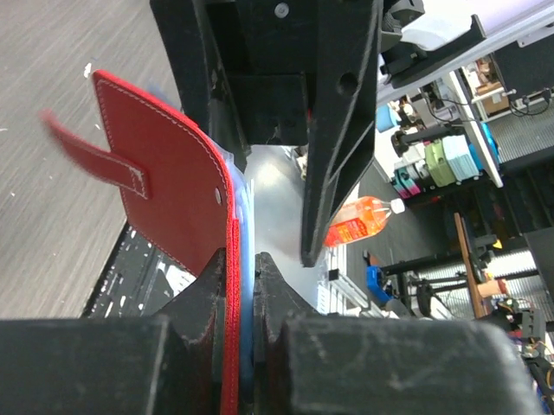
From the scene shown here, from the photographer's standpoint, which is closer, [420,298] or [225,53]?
[225,53]

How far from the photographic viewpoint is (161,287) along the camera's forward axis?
49.6cm

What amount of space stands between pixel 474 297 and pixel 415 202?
241.7cm

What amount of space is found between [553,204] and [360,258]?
2810mm

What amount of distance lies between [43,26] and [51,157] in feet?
0.646

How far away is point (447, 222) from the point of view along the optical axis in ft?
20.252

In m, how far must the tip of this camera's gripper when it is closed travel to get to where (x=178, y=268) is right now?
0.409

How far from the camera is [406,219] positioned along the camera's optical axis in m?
5.061

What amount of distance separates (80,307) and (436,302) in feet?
13.318

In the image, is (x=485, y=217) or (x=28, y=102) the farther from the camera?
(x=485, y=217)

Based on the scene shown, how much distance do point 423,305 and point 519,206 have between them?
2.020 m

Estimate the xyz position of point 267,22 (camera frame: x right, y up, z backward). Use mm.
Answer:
(-4, 80, -160)

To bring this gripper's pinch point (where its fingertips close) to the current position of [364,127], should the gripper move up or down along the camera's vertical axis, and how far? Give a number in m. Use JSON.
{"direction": "up", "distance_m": 0.057}

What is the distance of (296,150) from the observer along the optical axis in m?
0.986

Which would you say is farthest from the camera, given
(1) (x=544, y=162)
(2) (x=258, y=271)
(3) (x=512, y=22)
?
(1) (x=544, y=162)

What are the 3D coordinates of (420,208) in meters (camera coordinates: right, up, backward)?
(2.145, -0.020, -5.833)

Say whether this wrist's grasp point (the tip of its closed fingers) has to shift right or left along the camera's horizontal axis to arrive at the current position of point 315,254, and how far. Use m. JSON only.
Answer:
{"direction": "right", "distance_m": 0.032}

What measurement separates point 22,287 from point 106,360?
41.3 centimetres

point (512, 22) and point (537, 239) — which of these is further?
point (537, 239)

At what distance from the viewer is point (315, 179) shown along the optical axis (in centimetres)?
16.0

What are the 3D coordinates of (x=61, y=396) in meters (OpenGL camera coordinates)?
(-0.017, -0.015, -0.028)

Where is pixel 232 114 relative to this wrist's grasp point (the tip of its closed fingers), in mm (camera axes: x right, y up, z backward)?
(-8, 67, -44)

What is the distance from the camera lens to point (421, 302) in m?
3.902

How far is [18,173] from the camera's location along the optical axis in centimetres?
38.8

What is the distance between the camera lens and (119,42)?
0.585 m

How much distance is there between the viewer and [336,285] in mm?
910

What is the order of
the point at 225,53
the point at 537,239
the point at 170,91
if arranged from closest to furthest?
the point at 225,53 → the point at 170,91 → the point at 537,239
